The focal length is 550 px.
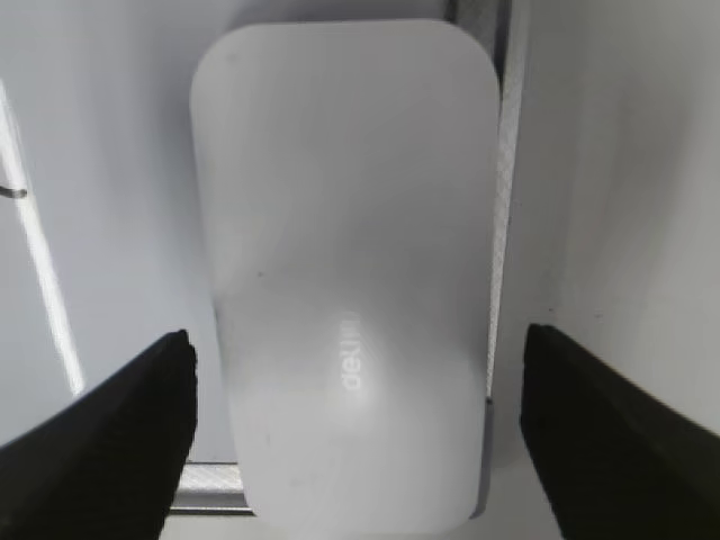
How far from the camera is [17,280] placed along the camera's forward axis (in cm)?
15.8

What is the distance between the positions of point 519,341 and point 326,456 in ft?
0.235

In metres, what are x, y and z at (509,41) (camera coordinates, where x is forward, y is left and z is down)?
(0.136, -0.036, -0.051)

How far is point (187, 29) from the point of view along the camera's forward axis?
5.22 inches

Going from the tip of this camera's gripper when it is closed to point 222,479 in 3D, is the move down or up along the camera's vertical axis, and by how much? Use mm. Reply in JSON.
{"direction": "down", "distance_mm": 50}

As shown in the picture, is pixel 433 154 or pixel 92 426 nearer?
pixel 92 426

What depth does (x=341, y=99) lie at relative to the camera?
0.110 meters

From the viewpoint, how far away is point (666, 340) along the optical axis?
0.172 m

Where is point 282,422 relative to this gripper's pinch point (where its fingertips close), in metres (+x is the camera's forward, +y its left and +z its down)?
(0.012, 0.018, 0.016)

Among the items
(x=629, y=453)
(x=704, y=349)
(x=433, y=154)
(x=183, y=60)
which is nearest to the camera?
(x=629, y=453)

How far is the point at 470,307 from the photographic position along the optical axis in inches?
4.77

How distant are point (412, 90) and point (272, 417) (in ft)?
0.269

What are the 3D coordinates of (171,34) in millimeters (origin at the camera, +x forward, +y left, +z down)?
(133, 46, -52)

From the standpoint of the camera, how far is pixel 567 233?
0.160 meters

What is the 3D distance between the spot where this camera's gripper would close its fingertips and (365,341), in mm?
6

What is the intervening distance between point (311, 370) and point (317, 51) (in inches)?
2.74

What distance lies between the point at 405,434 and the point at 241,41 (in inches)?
3.78

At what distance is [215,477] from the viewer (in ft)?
0.593

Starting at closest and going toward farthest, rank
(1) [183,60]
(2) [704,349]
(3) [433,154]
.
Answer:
(3) [433,154] → (1) [183,60] → (2) [704,349]

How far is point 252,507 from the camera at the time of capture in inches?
5.82

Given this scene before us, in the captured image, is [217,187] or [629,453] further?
[217,187]

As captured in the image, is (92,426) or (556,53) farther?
(556,53)

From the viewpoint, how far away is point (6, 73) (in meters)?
0.137

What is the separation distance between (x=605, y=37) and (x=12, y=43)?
0.147m

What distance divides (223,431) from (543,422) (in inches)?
4.26

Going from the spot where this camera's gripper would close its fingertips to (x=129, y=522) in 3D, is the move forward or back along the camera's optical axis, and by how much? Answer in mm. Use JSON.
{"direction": "back", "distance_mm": 31}

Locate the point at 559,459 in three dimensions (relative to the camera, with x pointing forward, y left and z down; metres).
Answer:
(0.101, -0.036, 0.038)
